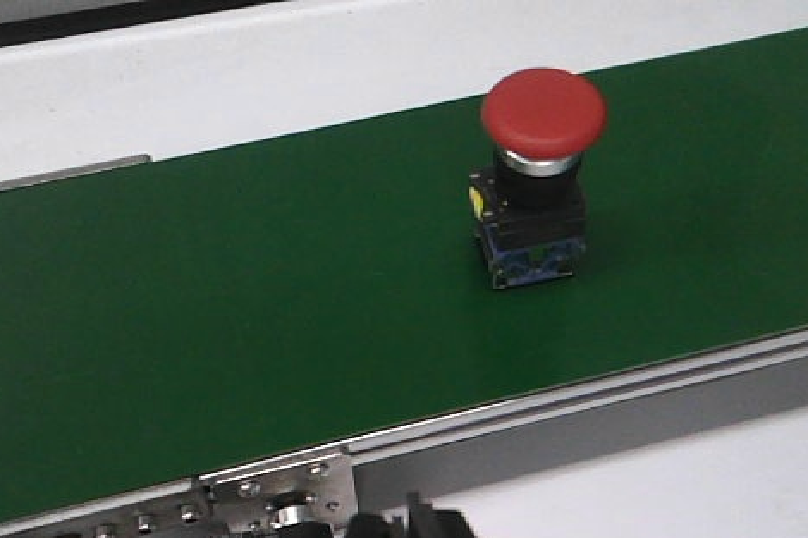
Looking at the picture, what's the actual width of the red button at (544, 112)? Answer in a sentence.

The true width of the red button at (544, 112) is 3.9 centimeters.

